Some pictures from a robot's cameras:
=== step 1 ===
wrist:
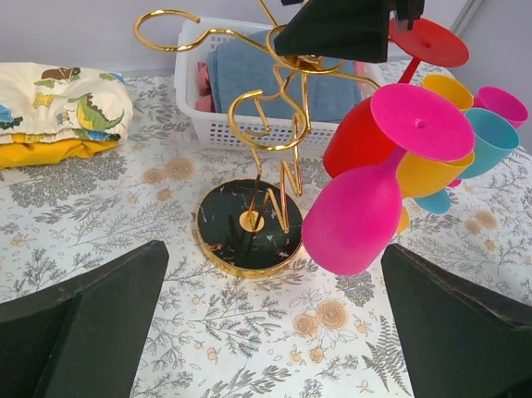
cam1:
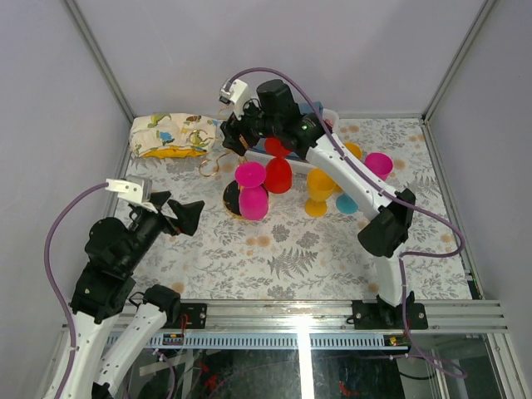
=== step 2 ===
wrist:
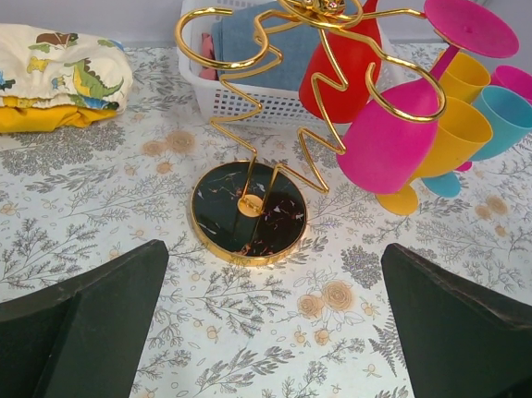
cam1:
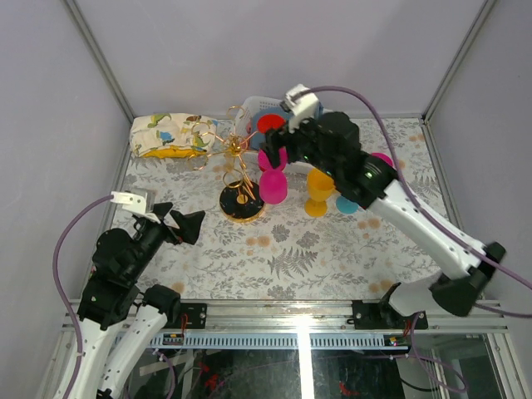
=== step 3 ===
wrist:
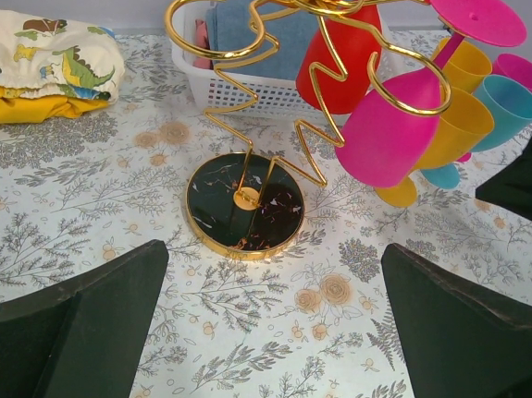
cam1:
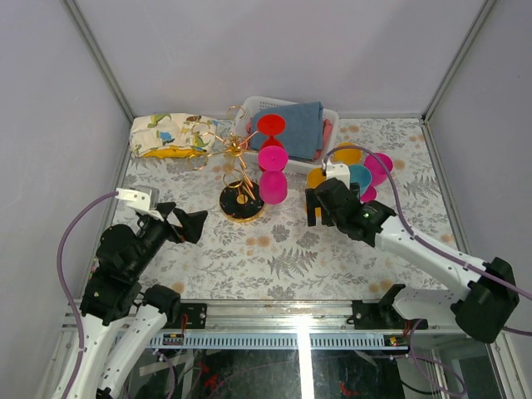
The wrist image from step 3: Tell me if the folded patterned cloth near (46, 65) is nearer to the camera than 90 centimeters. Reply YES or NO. YES
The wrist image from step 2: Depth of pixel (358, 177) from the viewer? 36.0 centimeters
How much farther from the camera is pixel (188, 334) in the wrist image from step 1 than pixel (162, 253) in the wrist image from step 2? 27.7 centimeters
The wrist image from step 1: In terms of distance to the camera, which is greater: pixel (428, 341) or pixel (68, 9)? pixel (68, 9)
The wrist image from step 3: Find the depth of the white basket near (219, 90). 48.9 centimeters
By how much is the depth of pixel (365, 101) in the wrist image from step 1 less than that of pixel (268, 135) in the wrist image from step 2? 21.8 centimeters
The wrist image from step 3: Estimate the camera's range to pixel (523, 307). 8.1 centimeters
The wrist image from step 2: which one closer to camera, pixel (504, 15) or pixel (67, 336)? pixel (67, 336)
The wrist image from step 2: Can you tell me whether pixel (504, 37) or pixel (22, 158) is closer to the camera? pixel (504, 37)
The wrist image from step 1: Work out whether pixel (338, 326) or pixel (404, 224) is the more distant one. pixel (404, 224)
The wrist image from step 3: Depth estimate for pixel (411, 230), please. 51.7 centimeters
